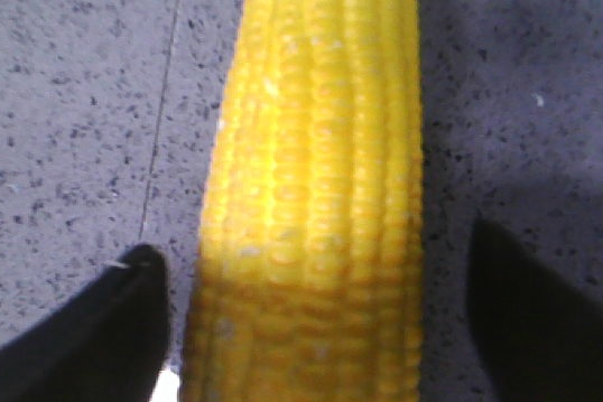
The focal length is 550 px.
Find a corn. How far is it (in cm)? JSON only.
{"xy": [305, 321], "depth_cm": 10.2}
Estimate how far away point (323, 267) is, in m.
0.10
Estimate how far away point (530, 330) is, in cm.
8.8
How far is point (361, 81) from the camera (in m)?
0.12
